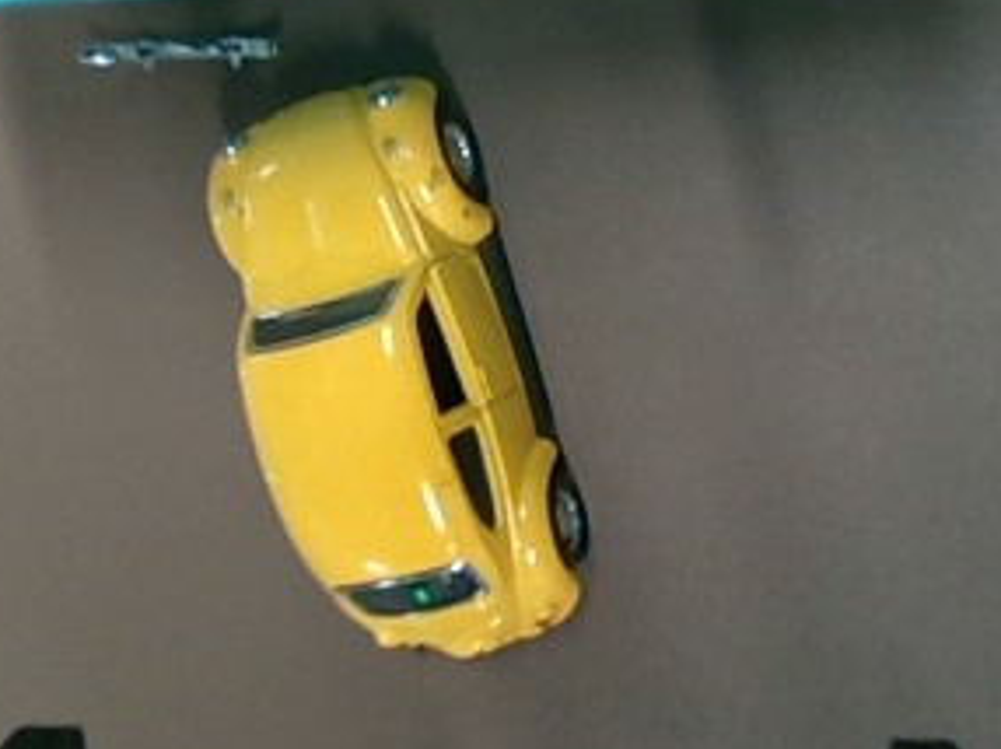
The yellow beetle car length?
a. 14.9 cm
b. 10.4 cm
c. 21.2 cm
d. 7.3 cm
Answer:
b
